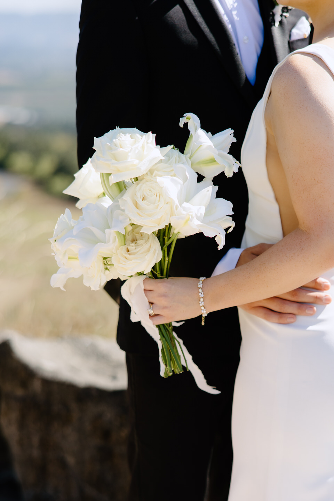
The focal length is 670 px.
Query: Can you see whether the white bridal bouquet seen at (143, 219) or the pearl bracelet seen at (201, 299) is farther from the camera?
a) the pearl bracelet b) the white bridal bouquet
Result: a) the pearl bracelet
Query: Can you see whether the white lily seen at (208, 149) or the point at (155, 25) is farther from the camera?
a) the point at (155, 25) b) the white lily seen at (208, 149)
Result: a) the point at (155, 25)
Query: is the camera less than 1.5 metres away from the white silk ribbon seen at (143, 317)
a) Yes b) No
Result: a) Yes
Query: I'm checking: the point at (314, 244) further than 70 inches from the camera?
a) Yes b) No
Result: b) No
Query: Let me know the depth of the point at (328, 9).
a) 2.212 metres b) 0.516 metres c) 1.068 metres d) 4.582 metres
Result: c) 1.068 metres
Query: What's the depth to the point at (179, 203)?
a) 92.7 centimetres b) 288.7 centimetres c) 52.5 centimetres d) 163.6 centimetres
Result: a) 92.7 centimetres
